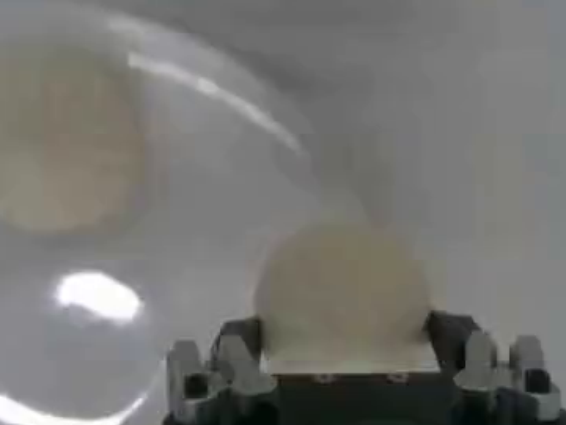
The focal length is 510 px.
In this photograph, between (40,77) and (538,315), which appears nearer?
(40,77)

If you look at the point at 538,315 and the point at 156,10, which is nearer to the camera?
the point at 156,10

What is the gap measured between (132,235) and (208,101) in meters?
0.071

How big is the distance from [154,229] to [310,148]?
0.085m

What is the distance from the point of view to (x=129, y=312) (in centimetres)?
24.7

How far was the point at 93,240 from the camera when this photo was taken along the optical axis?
24.2cm

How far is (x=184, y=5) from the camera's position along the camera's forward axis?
246mm

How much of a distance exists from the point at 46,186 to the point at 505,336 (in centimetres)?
25.4

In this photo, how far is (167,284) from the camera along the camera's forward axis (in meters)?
0.248

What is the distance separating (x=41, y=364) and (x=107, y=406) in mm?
36

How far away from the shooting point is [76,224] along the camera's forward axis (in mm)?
238

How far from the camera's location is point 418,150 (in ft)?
0.896

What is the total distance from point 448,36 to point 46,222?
8.80 inches

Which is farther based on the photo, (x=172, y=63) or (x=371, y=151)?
(x=371, y=151)

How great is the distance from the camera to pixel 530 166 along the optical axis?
11.31 inches

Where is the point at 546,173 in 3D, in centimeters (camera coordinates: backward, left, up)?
(-28.9, -15.5, 2.3)

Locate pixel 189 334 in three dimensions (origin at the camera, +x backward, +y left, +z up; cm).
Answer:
(-25.1, 4.4, -5.8)

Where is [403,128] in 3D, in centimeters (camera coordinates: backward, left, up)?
(-27.1, -6.5, 4.5)

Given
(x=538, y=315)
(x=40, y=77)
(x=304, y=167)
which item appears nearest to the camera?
(x=40, y=77)

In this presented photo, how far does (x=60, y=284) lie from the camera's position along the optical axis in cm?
24.1

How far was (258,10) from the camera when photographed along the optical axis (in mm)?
255

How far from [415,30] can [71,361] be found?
23.8 centimetres

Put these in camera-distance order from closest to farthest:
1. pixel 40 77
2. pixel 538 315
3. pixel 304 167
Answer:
1. pixel 40 77
2. pixel 304 167
3. pixel 538 315
